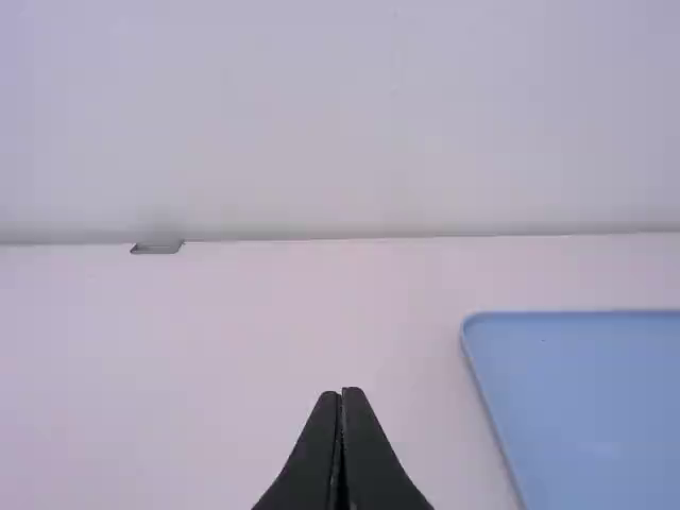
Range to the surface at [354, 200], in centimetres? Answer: Around 58.3 cm
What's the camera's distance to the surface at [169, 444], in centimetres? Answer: Around 30.8 cm
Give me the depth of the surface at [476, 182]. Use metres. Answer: Around 0.574 m
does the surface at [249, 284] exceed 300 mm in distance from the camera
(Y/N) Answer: Y
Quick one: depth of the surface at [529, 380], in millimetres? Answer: Around 357 mm
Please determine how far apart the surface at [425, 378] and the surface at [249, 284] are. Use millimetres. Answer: Around 235 mm
